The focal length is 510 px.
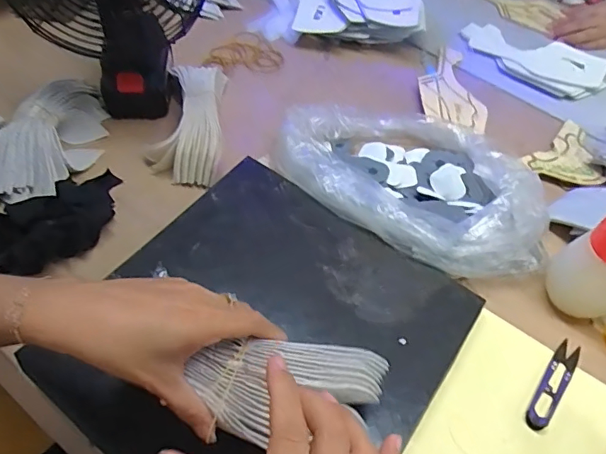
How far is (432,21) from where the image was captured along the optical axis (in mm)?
871

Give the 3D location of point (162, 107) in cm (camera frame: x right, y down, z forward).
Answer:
(-17.4, -14.8, 62.9)

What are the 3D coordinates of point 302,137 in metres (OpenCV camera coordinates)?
(0.000, -0.099, 0.566)

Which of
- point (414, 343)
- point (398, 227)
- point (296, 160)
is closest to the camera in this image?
point (414, 343)

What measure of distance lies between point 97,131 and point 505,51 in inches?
23.85

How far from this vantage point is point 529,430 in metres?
0.44

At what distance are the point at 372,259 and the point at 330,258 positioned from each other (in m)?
0.04

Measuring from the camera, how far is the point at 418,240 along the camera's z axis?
50.0 centimetres

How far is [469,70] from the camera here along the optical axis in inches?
29.65

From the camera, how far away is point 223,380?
345mm

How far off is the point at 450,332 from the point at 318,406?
0.799 ft

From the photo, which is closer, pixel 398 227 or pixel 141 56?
pixel 398 227

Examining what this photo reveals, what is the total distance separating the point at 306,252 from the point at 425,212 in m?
0.13

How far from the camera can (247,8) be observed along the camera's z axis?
2.643 feet

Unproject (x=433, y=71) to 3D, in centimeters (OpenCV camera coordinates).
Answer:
(18.4, -21.9, 72.0)

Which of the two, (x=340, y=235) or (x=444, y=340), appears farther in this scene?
(x=340, y=235)

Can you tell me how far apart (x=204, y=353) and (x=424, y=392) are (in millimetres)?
202

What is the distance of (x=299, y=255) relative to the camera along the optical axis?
50.0 centimetres

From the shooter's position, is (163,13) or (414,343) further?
(163,13)

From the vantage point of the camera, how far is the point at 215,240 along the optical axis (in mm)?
501

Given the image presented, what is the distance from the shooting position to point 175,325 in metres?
0.31

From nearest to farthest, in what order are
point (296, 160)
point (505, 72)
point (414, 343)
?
point (414, 343)
point (296, 160)
point (505, 72)

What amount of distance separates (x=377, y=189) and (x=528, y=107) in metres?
0.31
